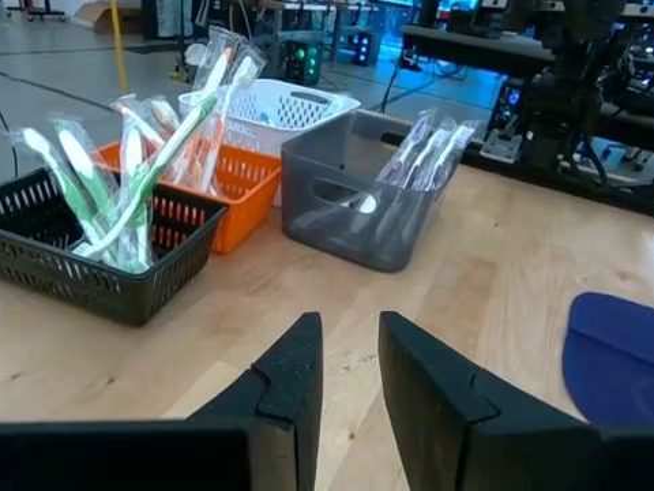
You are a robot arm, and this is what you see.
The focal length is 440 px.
Question: Please tell me the depth of the baskets at pixel (344, 224) as seen from the camera.
A) 0.214 m
B) 0.375 m
Answer: B)

Question: Is the surface at (514, 345) more in the foreground than the surface at (239, 239)?
A) Yes
B) No
Answer: A)

Question: Determine whether the toothbrushes at pixel (91, 184) is positioned at a distance of less than 0.5 m from the camera.
A) No
B) Yes
Answer: B)

Question: Compute the depth of the surface at (341, 79) in camera coordinates.
A) 21.557 m
B) 10.328 m
C) 4.949 m
D) 2.371 m
Answer: C)

